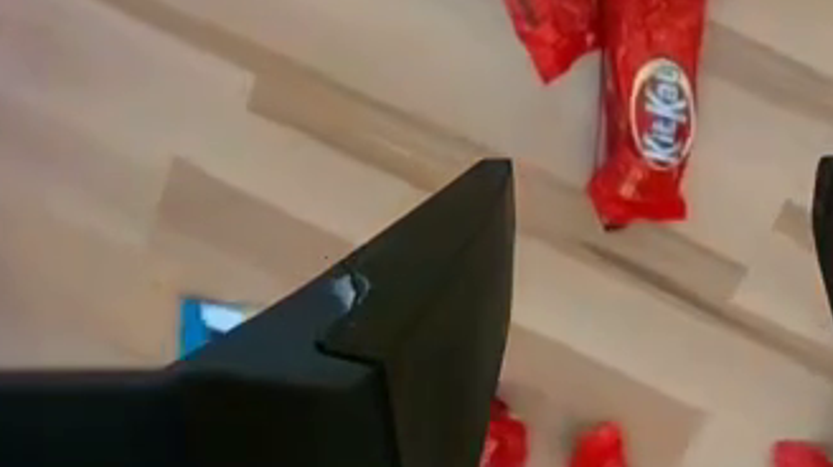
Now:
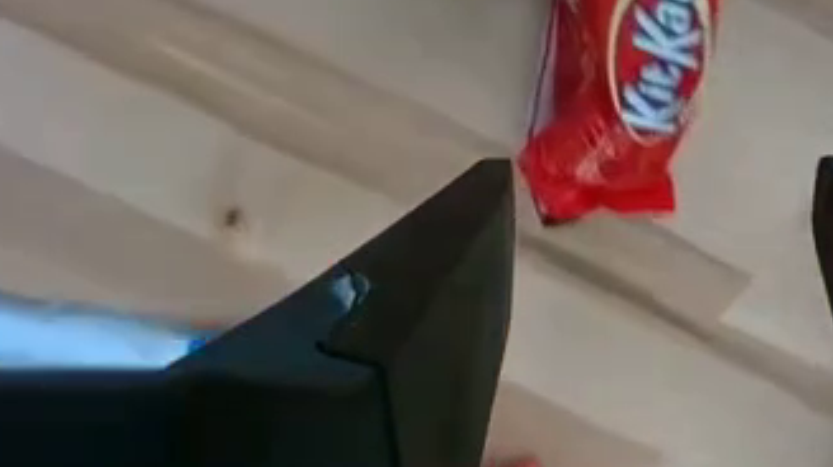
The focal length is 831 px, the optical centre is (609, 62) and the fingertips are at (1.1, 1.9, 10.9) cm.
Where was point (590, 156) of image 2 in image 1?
[628, 181]
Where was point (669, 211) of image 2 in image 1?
[683, 219]
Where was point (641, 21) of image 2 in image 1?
[649, 95]
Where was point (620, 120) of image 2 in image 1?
[643, 156]
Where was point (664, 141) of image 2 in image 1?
[673, 169]
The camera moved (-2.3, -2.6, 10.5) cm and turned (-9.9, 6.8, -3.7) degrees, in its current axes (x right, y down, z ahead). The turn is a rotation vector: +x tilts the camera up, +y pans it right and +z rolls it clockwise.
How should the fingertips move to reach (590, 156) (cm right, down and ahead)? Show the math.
Match in image 1: (628, 181)
Lens distortion: small
Without the rotation = (628, 181) rotated by (9.9, -6.8, 3.7) degrees = (526, 35)
Shift in y = 35 − 156 = -121 px
Pixels from centre = 35 − 62 = -27 px
Depth = (focal length × move down − pixels from centre × move ahead) / shift = (831 × (-2.6) − (-27) × 10.5) / (-121) = (-2160.6 − (-283.5)) / (-121) = -1877.1 / (-121) = 15.5 cm
Right of the camera = (x − centre x) × depth / focal length = (590 − 609) × 15.5 / 831 = -0.4 cm
Down from the camera = (y − centre y) × depth / focal length = (156 − 62) × 15.5 / 831 = 1.8 cm
Offset = (right, down, depth) − fingertips = (-0.4, 1.8, 15.5) − (1.1, 1.9, 10.9) = (-1.5, -0.1, 4.6) cm
Would the fingertips close on that exact spot? no
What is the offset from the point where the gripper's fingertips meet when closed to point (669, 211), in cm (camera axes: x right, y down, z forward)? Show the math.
Match in image 1: (683, 219)
Lens distortion: small
Without the rotation = (683, 219) rotated by (9.9, -6.8, 3.7) degrees = (578, 74)
Shift in y = 74 − 211 = -137 px
Pixels from centre = 74 − 62 = 12 px
Depth = (focal length × move down − pixels from centre × move ahead) / shift = (831 × (-2.6) − 12 × 10.5) / (-137) = (-2160.6 − 126) / (-137) = -2286.6 / (-137) = 16.7 cm
Right of the camera = (x − centre x) × depth / focal length = (669 − 609) × 16.7 / 831 = 1.2 cm
Down from the camera = (y − centre y) × depth / focal length = (211 − 62) × 16.7 / 831 = 3.0 cm
Offset = (right, down, depth) − fingertips = (1.2, 3.0, 16.7) − (1.1, 1.9, 10.9) = (0.1, 1.1, 5.8) cm
Would the fingertips close on that exact spot? no
